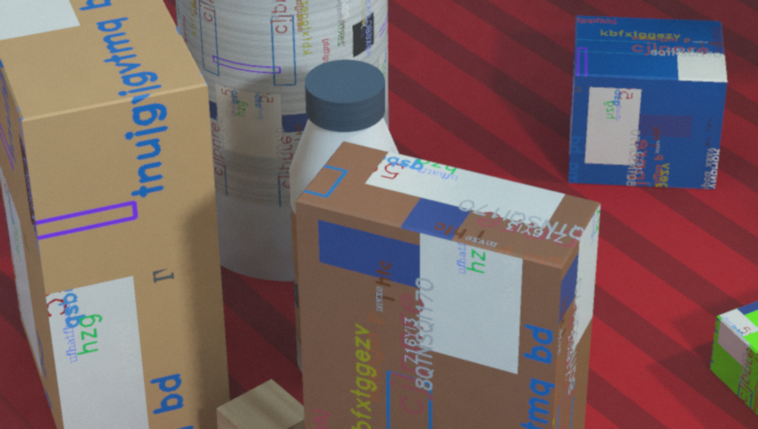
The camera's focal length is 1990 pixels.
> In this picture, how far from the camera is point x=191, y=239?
Point x=191, y=239 has a depth from the camera of 0.727 metres.
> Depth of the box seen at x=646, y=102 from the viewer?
The image puts the box seen at x=646, y=102 at a depth of 0.887 metres.
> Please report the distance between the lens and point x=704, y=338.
As far as I can tell, point x=704, y=338 is 0.828 metres from the camera.
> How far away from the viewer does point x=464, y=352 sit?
The image puts point x=464, y=352 at a depth of 0.642 metres.
